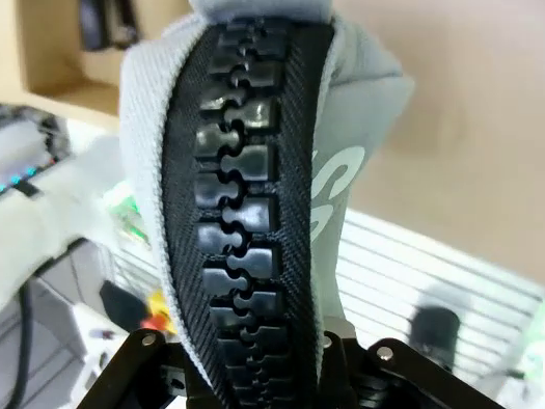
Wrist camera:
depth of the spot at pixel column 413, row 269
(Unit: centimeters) It's roughly 47.6 cm from the lens.
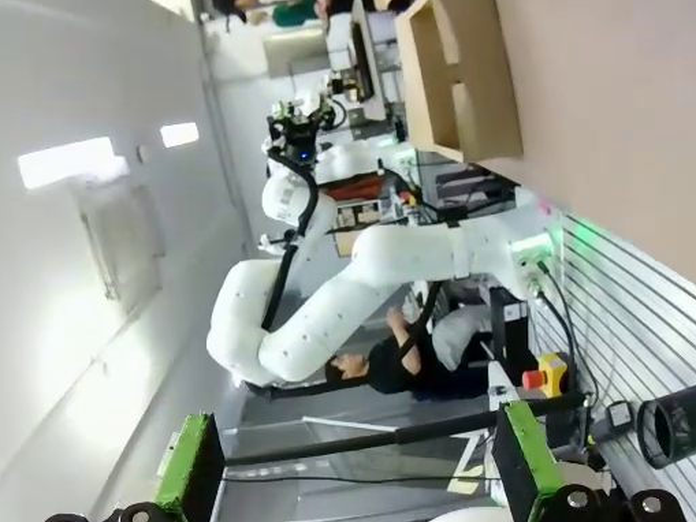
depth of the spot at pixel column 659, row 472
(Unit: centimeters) It's roughly 57.1 cm from the lens.
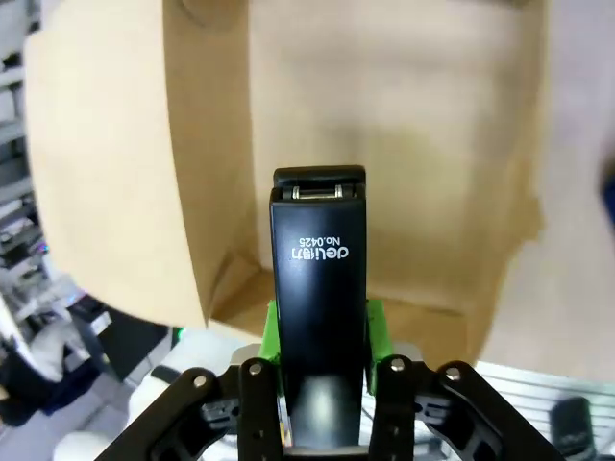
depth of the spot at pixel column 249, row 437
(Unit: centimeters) It's roughly 8.7 cm from the lens.
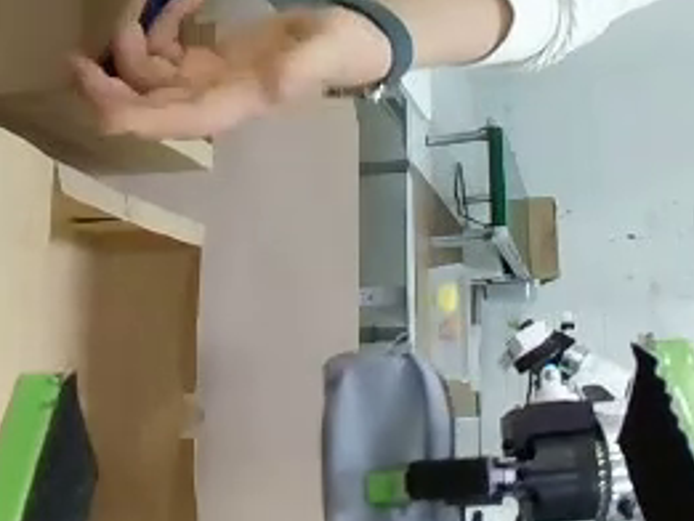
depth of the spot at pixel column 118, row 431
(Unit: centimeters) It's roughly 59.8 cm from the lens.
